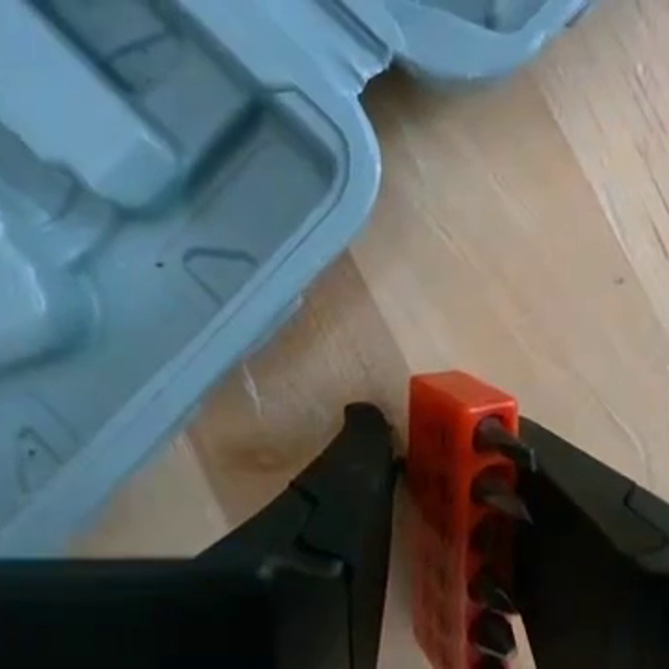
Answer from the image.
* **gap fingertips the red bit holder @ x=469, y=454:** 2 cm.
